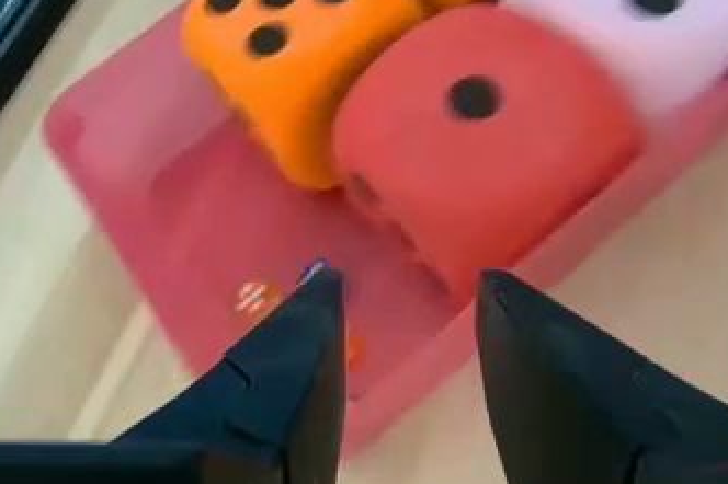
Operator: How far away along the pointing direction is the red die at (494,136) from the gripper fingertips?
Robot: 0.124 m
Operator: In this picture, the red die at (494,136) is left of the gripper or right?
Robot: Right
